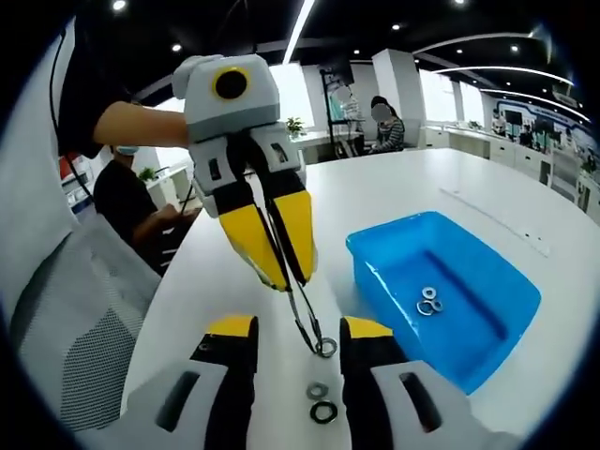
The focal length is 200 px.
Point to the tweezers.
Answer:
[300,309]

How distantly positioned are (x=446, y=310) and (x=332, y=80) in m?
2.065

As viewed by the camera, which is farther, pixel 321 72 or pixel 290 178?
pixel 321 72

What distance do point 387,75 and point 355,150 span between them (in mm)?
2643

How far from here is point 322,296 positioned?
0.631ft

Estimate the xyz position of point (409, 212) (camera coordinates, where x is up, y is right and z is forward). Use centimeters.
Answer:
(2.9, 18.5, 30.3)

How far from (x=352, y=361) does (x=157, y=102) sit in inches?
214.25

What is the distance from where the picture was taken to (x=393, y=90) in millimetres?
2998

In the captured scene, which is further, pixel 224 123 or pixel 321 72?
pixel 321 72

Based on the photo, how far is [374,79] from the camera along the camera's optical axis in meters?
3.471

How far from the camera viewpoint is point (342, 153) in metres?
2.236

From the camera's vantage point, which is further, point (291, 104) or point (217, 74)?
point (291, 104)

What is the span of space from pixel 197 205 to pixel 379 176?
3411mm

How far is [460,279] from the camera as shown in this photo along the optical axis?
0.153 m

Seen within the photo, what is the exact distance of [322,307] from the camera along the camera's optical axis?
180 millimetres

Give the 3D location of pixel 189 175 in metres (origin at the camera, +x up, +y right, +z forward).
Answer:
(1.161, -2.422, 3.727)

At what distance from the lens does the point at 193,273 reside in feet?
0.860

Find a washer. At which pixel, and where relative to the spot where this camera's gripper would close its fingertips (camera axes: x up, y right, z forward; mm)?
(325, 349), offset (-36, 16, 14)

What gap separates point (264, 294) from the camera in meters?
0.207
